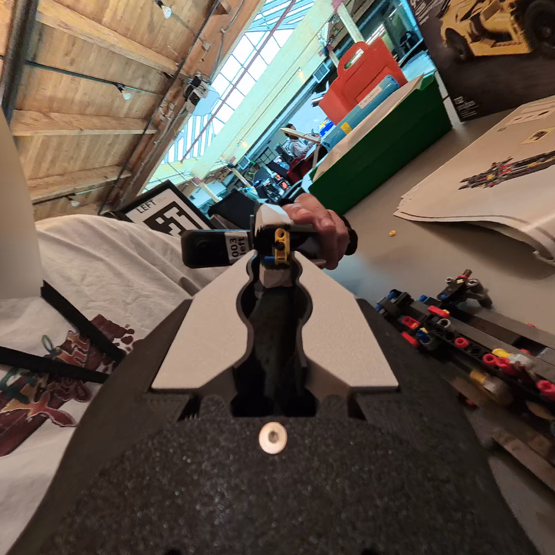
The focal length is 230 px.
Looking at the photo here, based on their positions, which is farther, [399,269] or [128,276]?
[128,276]

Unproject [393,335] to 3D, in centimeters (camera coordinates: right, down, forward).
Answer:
(3.9, 2.0, 7.9)

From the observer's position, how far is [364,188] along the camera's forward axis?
1.664 feet

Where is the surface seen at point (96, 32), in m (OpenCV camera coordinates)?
(-1.959, -2.649, 2.515)

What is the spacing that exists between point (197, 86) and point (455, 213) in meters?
4.97

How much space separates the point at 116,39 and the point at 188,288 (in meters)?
4.12

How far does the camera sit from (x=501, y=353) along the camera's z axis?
12.4 cm

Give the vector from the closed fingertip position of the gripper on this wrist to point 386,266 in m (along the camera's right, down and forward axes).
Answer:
(0.138, 0.001, 0.139)

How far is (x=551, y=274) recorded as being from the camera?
15.6 centimetres

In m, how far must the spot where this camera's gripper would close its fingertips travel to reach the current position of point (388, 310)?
0.12

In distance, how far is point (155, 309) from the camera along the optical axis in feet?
1.19

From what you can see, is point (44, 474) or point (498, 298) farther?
point (44, 474)

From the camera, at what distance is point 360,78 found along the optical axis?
112.7cm

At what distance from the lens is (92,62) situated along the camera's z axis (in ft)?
9.50

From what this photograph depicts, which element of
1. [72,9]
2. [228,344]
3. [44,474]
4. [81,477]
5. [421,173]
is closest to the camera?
[81,477]

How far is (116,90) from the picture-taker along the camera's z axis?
11.386ft

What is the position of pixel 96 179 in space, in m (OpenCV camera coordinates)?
(-3.215, -1.750, 4.141)

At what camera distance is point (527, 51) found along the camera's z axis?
277mm

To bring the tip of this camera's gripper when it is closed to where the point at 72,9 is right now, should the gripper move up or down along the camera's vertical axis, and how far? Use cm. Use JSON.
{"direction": "up", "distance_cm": 272.1}

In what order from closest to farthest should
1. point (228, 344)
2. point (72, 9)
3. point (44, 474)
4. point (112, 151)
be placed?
point (228, 344) → point (44, 474) → point (72, 9) → point (112, 151)

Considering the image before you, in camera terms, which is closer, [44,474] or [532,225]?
[532,225]

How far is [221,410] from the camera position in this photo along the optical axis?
0.06 m

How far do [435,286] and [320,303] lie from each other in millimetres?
179

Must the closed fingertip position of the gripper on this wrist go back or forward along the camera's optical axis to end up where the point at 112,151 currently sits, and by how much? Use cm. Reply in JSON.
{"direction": "forward", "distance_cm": 410.5}

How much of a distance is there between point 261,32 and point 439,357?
7076mm

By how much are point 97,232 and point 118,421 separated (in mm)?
410

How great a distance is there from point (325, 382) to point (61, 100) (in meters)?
4.56
